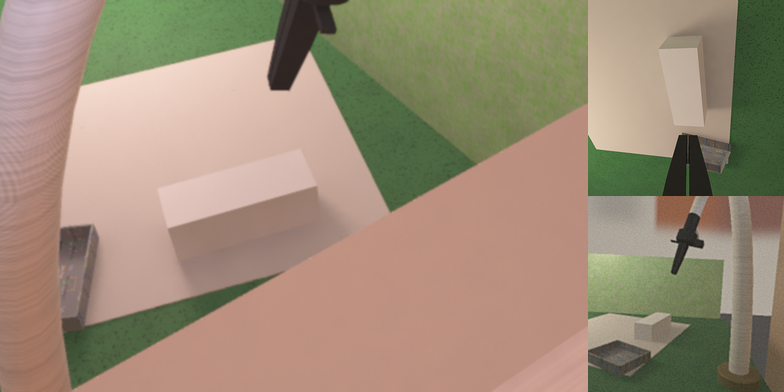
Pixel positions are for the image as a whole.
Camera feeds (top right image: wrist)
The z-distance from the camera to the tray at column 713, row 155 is 50cm.
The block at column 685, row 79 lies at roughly 32cm from the camera.
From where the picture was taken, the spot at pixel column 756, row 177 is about 53cm away.
